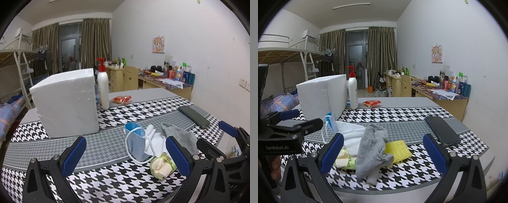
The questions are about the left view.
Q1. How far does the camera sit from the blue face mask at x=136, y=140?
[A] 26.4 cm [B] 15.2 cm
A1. [B] 15.2 cm

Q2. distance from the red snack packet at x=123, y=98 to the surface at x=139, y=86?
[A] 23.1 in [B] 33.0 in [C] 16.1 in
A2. [B] 33.0 in

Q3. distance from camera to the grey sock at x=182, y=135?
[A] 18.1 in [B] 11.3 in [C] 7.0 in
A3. [C] 7.0 in

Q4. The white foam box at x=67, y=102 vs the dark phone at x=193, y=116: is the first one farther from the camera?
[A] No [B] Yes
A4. [A] No

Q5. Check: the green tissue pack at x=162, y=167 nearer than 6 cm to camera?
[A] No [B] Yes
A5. [A] No

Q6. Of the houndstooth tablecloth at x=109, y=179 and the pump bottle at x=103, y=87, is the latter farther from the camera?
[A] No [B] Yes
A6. [B] Yes

